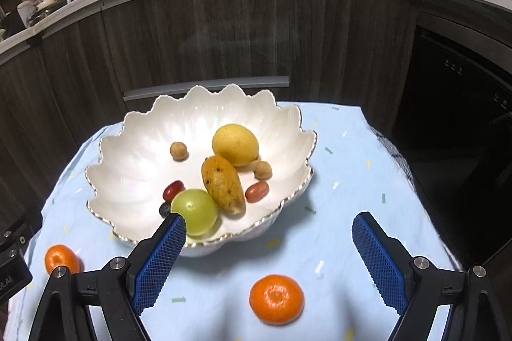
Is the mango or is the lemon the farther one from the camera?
the lemon
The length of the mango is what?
2.8 inches
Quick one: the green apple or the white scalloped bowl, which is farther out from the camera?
the white scalloped bowl
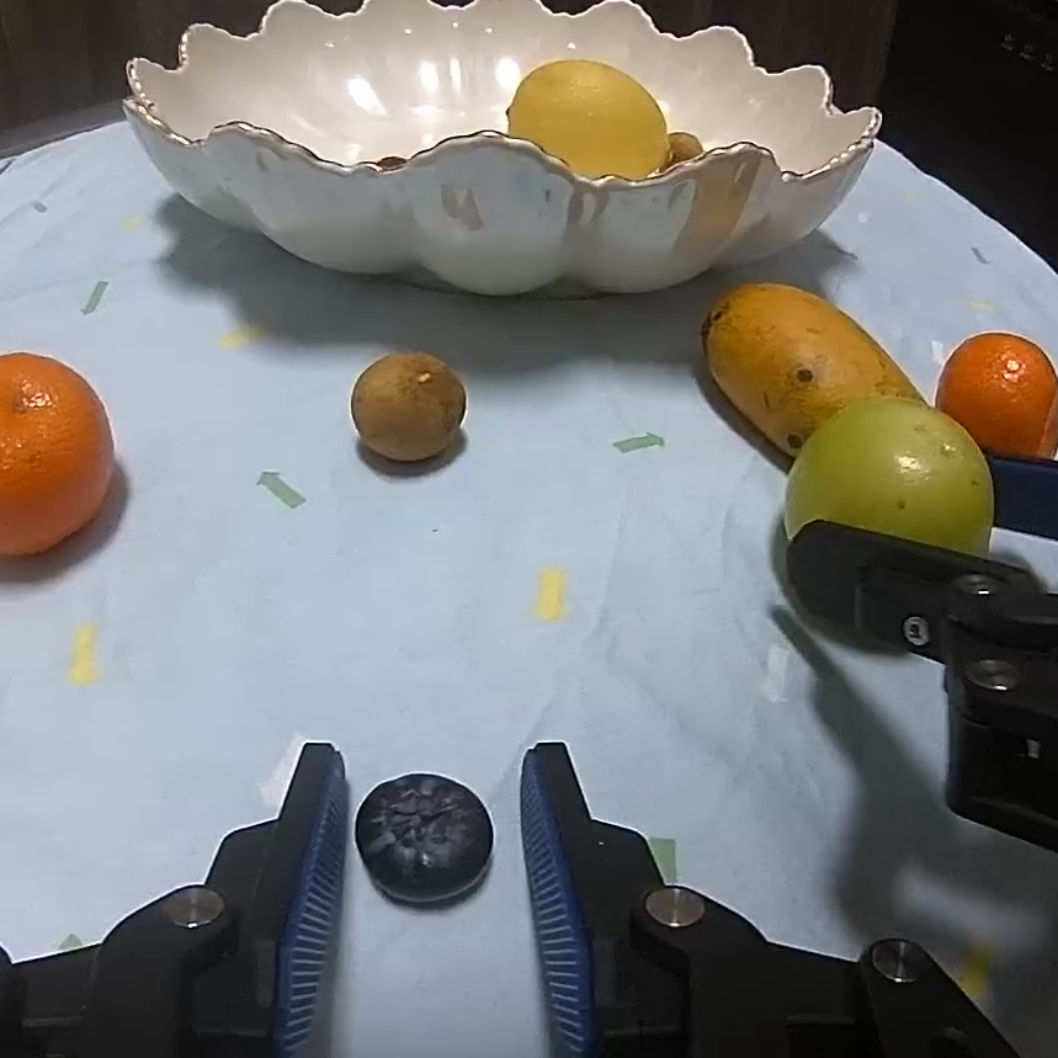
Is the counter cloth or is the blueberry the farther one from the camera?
the counter cloth
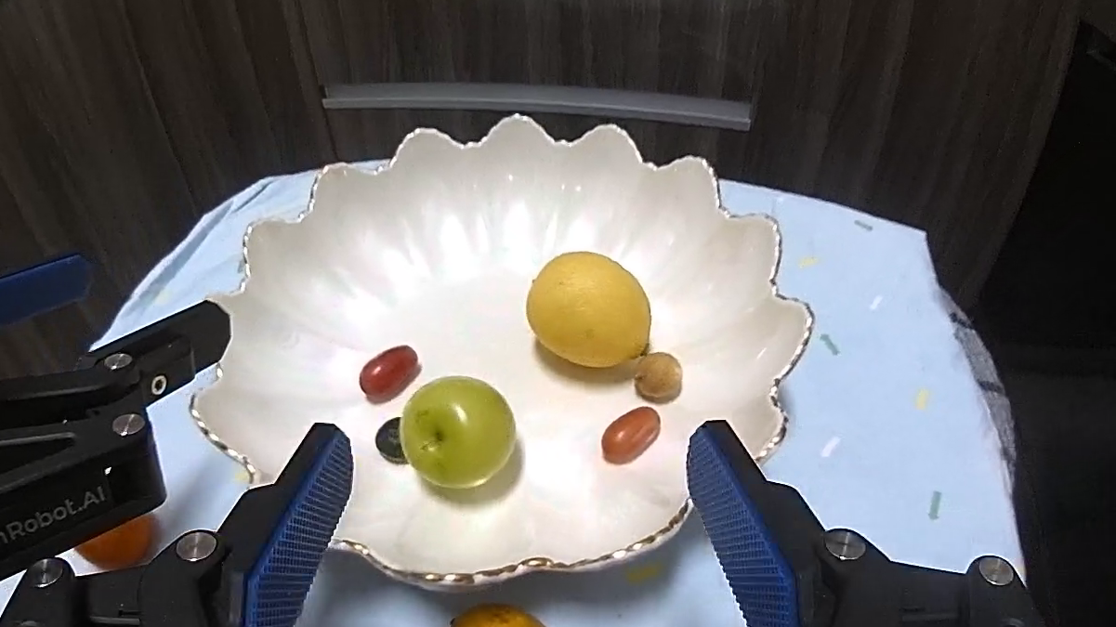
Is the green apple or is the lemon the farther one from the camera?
the lemon
